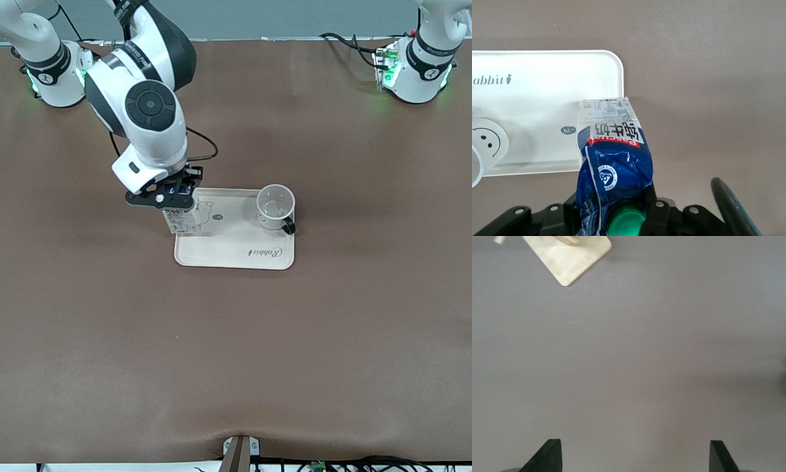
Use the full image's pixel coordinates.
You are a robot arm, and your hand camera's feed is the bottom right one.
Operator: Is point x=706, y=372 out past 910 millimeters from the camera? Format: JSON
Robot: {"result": false}
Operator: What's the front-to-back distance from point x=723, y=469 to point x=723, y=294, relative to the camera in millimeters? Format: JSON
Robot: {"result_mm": 491}
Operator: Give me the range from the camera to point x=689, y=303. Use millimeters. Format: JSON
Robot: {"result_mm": 621}
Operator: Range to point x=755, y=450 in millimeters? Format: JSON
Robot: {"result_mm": 669}
